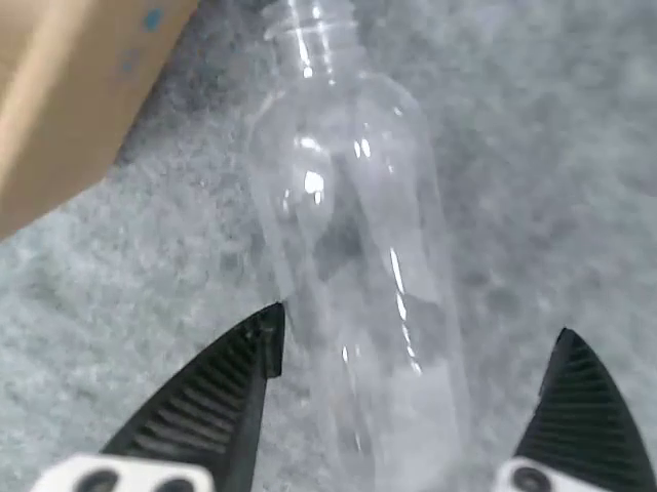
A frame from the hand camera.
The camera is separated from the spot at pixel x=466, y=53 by 11.5cm.
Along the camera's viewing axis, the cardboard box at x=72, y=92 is 7.7cm out.
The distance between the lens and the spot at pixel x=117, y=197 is 12.9cm.
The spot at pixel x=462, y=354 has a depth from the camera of 14.6cm.
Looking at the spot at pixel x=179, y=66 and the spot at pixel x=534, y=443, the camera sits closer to the spot at pixel x=534, y=443.
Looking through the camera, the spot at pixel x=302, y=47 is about 11.5cm away.
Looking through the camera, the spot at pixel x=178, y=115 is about 12.1cm away.
